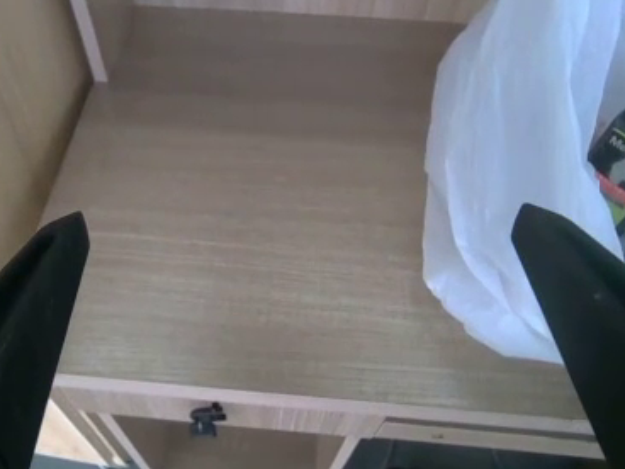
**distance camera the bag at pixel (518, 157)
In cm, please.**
Looks like 39.0 centimeters.

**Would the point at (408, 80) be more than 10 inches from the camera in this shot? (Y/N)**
Y.

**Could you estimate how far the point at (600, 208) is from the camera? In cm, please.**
Somewhere near 34.9 centimeters.

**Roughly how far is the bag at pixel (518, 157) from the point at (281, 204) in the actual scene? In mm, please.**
About 198 millimeters.

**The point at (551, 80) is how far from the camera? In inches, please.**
Looks like 14.6 inches.

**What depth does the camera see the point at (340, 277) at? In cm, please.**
Roughly 45.9 centimeters.

